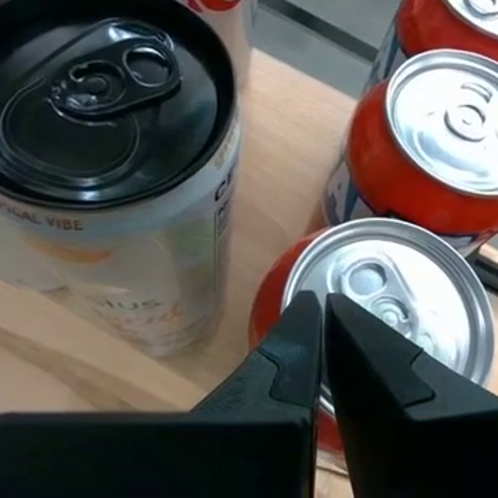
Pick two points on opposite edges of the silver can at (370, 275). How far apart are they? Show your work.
True size ≈ 5.4 cm
Edge pixels: (304, 250), (493, 322)
Size in the image = √((493 − 304)² + (322 − 250)²) = 202 px
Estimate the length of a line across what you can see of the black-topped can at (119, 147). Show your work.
True size ≈ 5.4 cm
Edge pixels: (25, 239), (223, 48)
Size in the image = √((223 − 25)² + (239 − 48)²) = 275 px
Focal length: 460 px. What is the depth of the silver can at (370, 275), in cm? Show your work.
Distance = focal length × true size ÷ size in the image = 460 × 5.4 ÷ 202 = 12.3 cm
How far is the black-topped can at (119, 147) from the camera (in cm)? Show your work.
Distance = focal length × true size ÷ size in the image = 460 × 5.4 ÷ 275 = 9.0 cm
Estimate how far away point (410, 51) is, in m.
0.177
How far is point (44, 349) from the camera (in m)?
0.346
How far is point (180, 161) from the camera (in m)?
0.085
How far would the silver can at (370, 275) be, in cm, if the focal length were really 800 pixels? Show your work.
Distance = focal length × true size ÷ size in the image = 800 × 5.4 ÷ 202 = 21.4 cm
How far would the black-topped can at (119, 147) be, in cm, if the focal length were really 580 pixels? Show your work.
Distance = focal length × true size ÷ size in the image = 580 × 5.4 ÷ 275 = 11.4 cm
